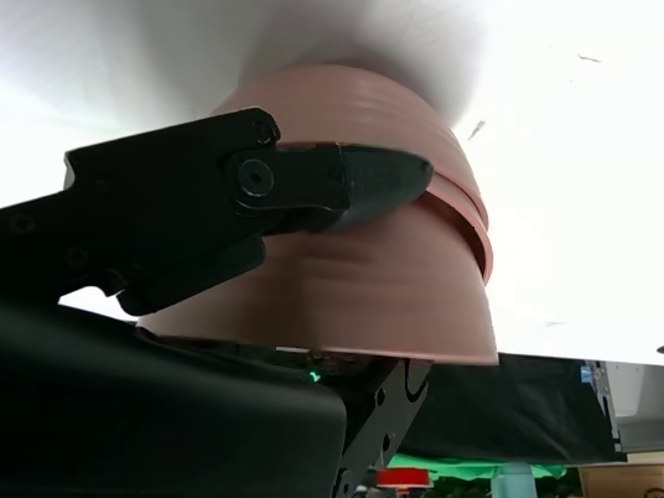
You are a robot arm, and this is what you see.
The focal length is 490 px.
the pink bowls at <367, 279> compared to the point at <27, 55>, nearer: the pink bowls at <367, 279>
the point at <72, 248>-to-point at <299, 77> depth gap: 0.080 meters
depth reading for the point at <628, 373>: 1.464 meters
